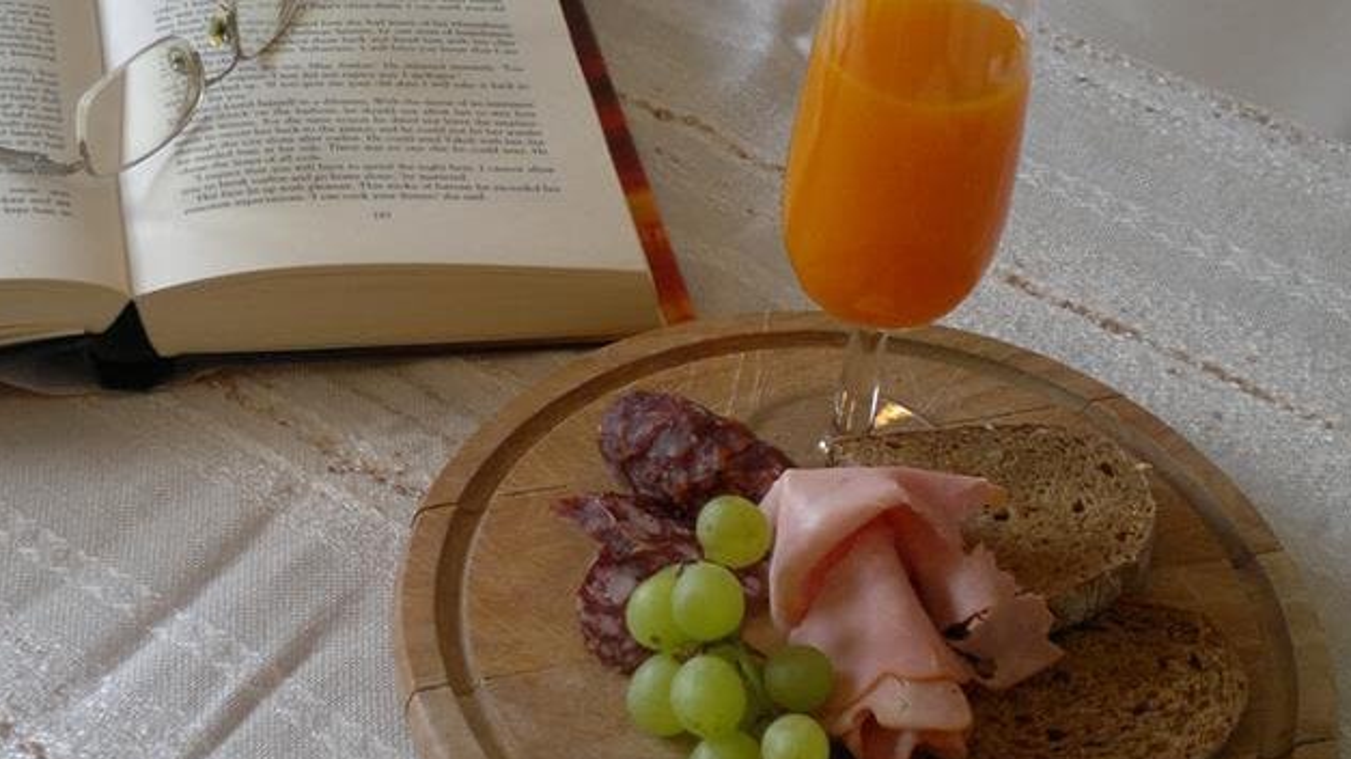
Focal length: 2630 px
I need the width of the salami slice @ (630, 566).
Answer:
roughly 1.8 inches
what depth is the sliced ham @ (899, 604) at
Answer:
roughly 26.5 inches
Quick one: depth of the salami slice @ (630, 566)?
Answer:
roughly 27.8 inches
